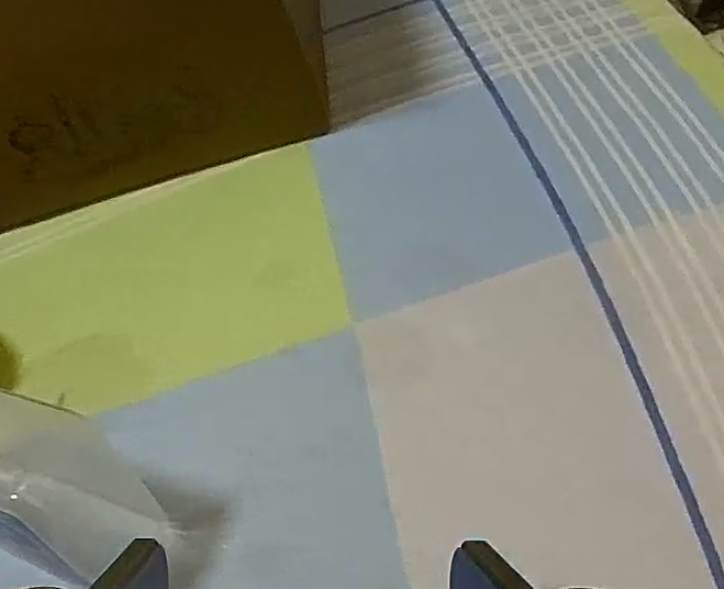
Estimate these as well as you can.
The distance from the camera to the spot at pixel (449,131) exceeds that to the spot at pixel (352,521) by 0.090 meters.
Along the camera's viewing axis, the spot at pixel (135,182) is 0.331 meters out.
The estimated depth of the brown box located at (4,86) from the camera is 0.285 meters.
The camera sees the spot at pixel (212,56) at a depth of 0.288 meters.
Looking through the camera, the spot at pixel (679,184) is about 0.257 meters away.
